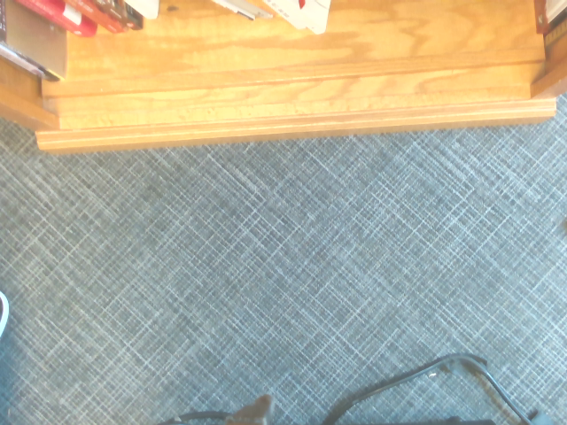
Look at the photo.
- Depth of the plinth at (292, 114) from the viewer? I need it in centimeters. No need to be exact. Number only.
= 34
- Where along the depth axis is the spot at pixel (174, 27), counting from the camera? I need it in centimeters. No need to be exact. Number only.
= 34
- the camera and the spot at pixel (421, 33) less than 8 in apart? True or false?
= False
